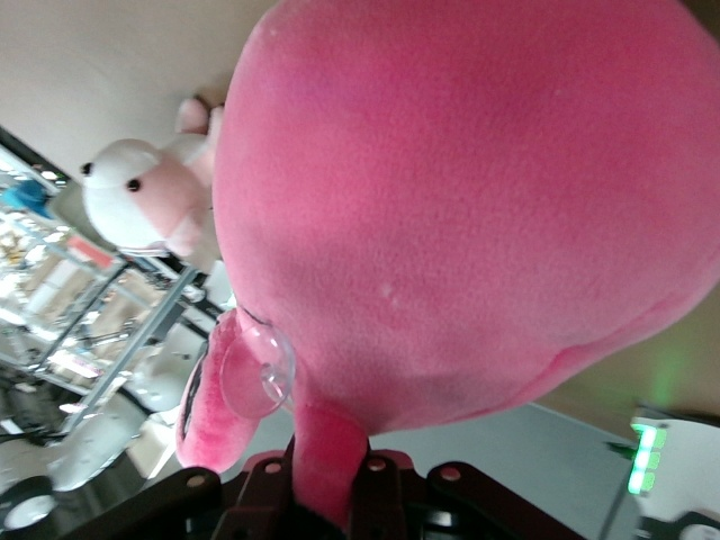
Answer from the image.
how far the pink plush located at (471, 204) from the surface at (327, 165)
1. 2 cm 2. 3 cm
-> 2.
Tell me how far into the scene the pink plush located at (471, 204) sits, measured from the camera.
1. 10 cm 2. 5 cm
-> 1.
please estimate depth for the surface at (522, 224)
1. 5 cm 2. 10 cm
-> 2.
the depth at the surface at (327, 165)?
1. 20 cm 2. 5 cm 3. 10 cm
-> 3.
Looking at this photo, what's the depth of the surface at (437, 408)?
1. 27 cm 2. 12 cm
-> 2.
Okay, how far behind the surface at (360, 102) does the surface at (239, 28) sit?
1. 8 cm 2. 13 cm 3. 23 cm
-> 3.
